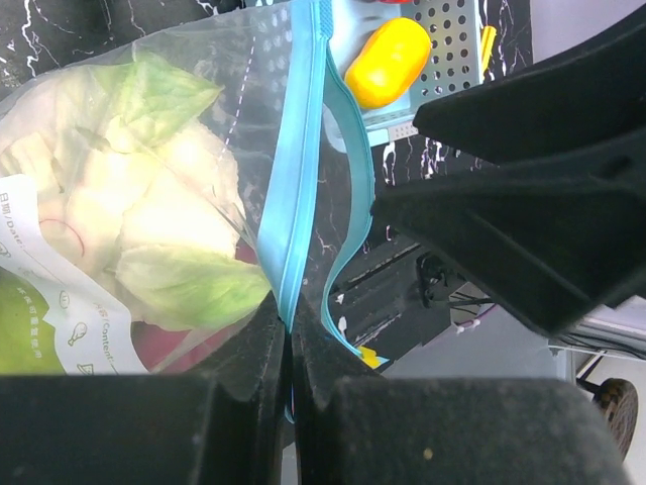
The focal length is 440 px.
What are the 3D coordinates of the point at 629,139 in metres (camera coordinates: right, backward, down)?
(0.082, -0.122, -0.028)

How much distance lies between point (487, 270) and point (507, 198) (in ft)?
0.10

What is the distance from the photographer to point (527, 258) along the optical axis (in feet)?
0.50

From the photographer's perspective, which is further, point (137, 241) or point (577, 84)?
point (577, 84)

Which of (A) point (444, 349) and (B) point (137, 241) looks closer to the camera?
(B) point (137, 241)

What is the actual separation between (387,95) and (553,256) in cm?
29.5

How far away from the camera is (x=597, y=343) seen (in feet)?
2.62

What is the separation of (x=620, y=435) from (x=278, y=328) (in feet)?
6.19

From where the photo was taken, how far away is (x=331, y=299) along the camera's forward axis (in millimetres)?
458

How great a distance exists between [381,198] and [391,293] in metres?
0.36

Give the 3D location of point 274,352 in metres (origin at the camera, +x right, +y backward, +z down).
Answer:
(-0.010, -0.092, 0.023)

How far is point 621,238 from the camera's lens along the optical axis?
0.444 feet

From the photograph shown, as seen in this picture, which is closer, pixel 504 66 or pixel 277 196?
pixel 277 196

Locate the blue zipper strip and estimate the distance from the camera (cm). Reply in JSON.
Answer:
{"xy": [298, 152], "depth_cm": 11.2}

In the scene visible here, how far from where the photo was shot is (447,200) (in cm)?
15.4

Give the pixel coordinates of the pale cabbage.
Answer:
[141,207]

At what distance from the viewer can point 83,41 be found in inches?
10.93

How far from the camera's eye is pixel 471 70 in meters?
0.43

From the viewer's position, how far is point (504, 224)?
5.92 inches
